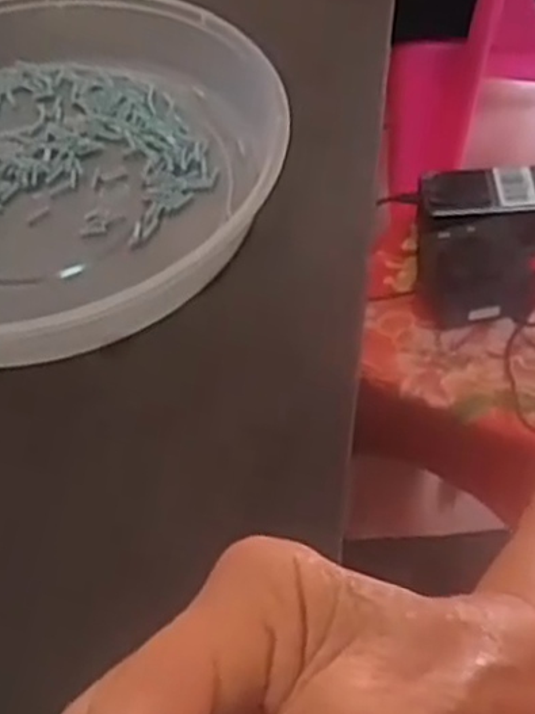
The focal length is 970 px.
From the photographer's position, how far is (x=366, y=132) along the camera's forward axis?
1.615 ft

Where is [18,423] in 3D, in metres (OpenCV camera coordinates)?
(-0.094, 0.025, 0.365)

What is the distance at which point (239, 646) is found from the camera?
0.639 ft

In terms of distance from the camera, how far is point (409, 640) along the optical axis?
0.198 m

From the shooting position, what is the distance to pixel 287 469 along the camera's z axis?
368mm

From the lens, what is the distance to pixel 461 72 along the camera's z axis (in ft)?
3.562

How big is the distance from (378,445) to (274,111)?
15.55 inches

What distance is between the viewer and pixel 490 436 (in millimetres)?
742

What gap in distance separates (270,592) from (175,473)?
16.3 centimetres

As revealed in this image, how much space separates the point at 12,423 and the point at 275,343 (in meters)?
0.109

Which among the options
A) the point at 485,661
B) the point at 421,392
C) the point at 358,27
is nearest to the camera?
the point at 485,661

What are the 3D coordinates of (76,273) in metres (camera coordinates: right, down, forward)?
(-0.084, -0.036, 0.431)

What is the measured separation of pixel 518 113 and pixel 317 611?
156.3 centimetres

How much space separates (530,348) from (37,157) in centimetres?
45.9

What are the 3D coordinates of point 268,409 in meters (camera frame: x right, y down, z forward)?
(0.001, 0.021, 0.383)

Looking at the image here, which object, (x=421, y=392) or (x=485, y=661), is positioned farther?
(x=421, y=392)

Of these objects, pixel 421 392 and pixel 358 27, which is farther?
pixel 421 392

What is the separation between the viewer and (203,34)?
19.19 inches

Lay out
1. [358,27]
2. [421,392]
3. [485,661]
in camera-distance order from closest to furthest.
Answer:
[485,661], [358,27], [421,392]

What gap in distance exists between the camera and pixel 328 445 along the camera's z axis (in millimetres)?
376

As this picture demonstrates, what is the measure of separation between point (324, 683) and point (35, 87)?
40.8cm

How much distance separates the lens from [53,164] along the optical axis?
1.546 feet
